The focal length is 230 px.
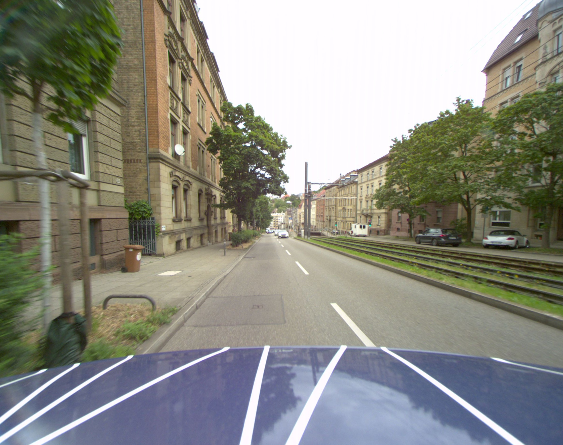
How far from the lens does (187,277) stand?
731 cm

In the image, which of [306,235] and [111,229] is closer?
[111,229]

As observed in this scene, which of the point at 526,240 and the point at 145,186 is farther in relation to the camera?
the point at 526,240

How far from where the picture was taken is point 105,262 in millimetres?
6833

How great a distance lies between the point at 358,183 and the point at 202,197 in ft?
177

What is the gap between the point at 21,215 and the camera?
444cm

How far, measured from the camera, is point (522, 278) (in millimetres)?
6757

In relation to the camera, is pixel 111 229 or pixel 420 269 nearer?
pixel 111 229

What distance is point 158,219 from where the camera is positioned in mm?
10781

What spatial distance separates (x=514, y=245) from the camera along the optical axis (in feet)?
58.0

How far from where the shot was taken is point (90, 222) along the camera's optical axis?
20.6ft

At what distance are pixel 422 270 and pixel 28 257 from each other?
9.92 meters

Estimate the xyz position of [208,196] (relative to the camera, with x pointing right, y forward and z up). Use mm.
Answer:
(-6335, 19120, 2180)

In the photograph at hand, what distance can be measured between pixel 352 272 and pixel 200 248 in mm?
12139

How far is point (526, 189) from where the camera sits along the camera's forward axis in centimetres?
1799

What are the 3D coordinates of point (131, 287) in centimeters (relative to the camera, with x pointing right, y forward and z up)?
(-410, 585, -177)

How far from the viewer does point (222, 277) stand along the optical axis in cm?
756

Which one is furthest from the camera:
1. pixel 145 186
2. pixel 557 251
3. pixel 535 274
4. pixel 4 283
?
pixel 557 251

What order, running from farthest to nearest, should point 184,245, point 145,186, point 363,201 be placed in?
point 363,201, point 184,245, point 145,186

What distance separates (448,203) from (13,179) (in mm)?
32082

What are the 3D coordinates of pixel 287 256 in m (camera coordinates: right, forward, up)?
(0.29, 13.40, -2.04)

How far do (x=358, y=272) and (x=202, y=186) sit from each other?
13841mm

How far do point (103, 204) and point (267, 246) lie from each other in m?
15.2
